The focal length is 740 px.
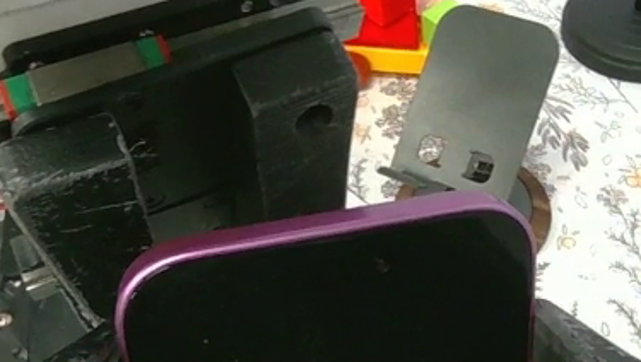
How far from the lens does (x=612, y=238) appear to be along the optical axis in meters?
0.42

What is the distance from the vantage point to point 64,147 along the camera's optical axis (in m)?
0.12

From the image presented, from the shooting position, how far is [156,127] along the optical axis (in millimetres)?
141

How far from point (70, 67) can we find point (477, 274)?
0.08m

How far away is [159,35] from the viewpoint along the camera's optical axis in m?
0.14

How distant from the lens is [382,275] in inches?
4.73

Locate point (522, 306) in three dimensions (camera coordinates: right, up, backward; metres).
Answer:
(0.035, -0.022, -0.127)

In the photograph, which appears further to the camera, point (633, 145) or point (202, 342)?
point (633, 145)

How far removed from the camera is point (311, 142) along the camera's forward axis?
0.14 metres

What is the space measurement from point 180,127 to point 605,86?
1.390 feet

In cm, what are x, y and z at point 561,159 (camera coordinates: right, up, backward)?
(15.3, 1.3, -46.5)

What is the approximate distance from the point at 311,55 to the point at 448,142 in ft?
0.85

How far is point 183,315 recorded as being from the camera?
0.12 m

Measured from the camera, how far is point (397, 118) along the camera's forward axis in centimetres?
50.9

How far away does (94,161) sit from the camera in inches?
4.88

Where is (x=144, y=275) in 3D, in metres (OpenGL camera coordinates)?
(-0.027, -0.015, -0.113)

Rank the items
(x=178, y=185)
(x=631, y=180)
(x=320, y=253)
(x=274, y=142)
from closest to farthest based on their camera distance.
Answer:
(x=320, y=253) → (x=274, y=142) → (x=178, y=185) → (x=631, y=180)

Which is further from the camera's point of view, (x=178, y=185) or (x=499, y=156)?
(x=499, y=156)

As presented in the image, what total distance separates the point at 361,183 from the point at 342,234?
358 millimetres

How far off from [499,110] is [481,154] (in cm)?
2.4

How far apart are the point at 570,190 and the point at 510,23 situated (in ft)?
0.42

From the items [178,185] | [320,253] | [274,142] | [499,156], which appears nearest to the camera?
[320,253]
